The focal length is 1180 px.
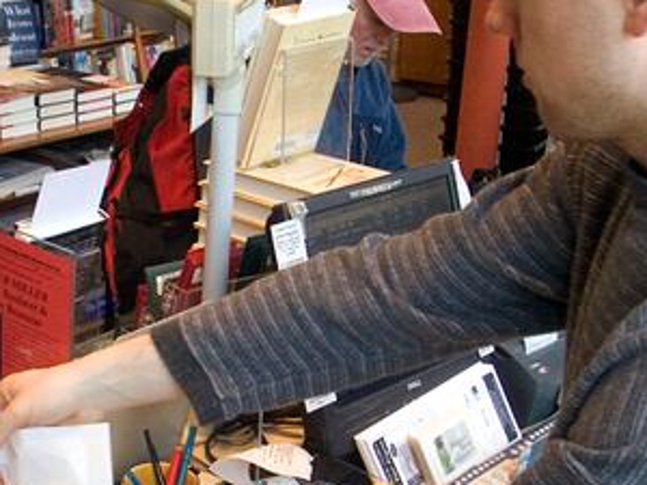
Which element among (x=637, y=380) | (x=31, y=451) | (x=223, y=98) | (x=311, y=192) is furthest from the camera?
(x=311, y=192)

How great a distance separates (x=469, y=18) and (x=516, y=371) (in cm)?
387

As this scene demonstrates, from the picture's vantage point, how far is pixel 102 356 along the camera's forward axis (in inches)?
47.8

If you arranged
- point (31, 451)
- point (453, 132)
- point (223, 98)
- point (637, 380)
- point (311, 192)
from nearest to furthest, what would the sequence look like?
point (637, 380) < point (31, 451) < point (223, 98) < point (311, 192) < point (453, 132)

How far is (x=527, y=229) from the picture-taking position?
1177 millimetres

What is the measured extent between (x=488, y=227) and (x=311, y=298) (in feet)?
0.64

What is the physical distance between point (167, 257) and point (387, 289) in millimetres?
1357

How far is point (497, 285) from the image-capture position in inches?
47.3

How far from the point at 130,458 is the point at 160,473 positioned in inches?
4.2

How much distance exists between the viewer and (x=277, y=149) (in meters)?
2.03

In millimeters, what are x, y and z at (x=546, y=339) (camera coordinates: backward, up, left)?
(-1795, -146, -331)

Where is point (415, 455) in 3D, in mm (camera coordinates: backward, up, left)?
(-1531, -276, -117)

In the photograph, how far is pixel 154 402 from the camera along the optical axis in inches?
50.1

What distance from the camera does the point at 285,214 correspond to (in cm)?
155

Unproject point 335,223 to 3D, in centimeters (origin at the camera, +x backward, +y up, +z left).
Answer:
(-161, 3, -1)

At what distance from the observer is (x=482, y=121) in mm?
4788

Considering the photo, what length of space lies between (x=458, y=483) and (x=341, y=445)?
0.16 metres

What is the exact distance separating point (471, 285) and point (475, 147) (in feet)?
12.1

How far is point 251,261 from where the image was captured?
1.59 metres

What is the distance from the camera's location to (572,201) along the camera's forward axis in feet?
3.76

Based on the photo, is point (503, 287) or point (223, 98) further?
point (223, 98)

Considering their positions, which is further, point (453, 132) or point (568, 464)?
point (453, 132)
